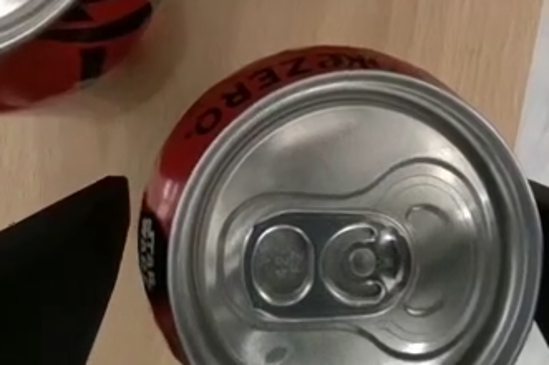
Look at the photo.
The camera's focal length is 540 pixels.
Prompt: How big is the gap between the gripper tips and the red Coca-Cola Zero can at 345,241? Give it in cm. Roughly is fine. Digits only.
Response: 3

